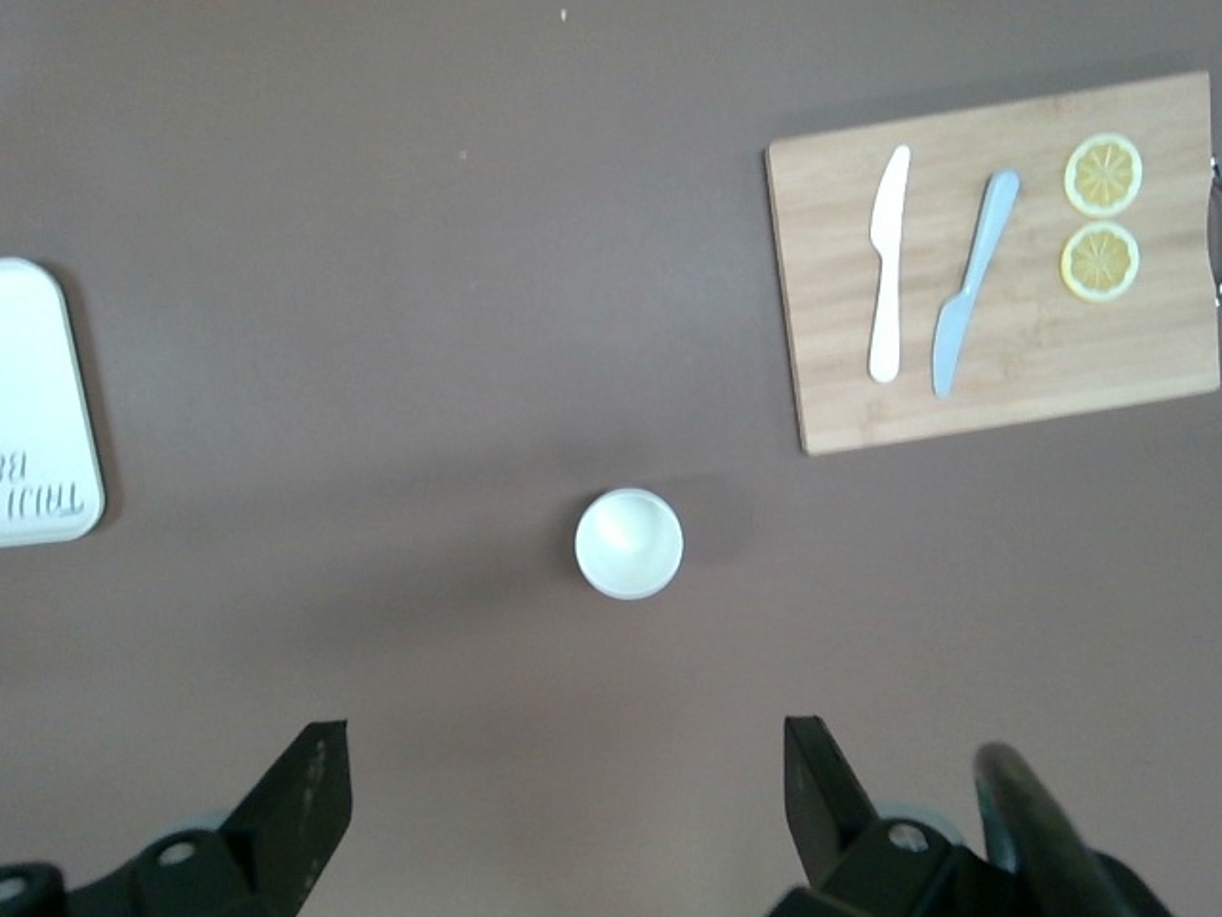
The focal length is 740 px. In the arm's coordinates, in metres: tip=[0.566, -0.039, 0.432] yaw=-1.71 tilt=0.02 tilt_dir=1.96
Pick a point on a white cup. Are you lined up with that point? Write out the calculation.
White cup: at (631, 533)
Where the gripper would land: (607, 465)
Offset right in the image ≈ 0.017 m
Offset up in the image ≈ -0.051 m
Image right, in the arm's axes = (cos(yaw), sin(yaw)) = (cos(-1.71), sin(-1.71)) = (-0.139, -0.990)
Image up, in the arm's axes = (-sin(yaw), cos(yaw)) = (0.990, -0.139)
Move = offset right × image right + offset up × image up = 0.017 × (-0.139, -0.990) + (-0.051) × (0.990, -0.139) = (-0.053, -0.010) m
Target = tip + move = (0.566, -0.039) + (-0.053, -0.010) = (0.513, -0.049) m
Length of the move = √((-0.053)² + (-0.010)²) = 0.054 m
Lined up (within 0.02 m)? 0.054 ≥ 0.02, so no
